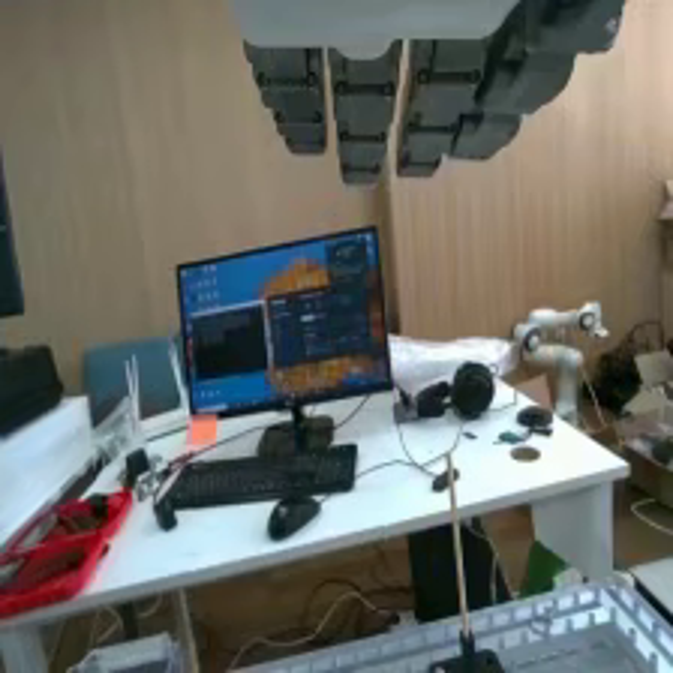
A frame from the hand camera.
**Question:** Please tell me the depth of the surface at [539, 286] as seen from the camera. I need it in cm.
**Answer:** Somewhere near 271.1 centimetres.

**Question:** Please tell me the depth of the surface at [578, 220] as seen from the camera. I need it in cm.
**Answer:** Somewhere near 269.4 centimetres.

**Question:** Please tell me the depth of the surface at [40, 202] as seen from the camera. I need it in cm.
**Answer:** Somewhere near 252.3 centimetres.

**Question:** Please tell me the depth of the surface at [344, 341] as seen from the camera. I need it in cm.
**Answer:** Somewhere near 107.1 centimetres.

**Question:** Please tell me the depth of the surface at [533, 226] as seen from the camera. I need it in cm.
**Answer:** Somewhere near 265.3 centimetres.

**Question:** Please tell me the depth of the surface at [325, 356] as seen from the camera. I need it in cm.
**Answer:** Somewhere near 107.6 centimetres.

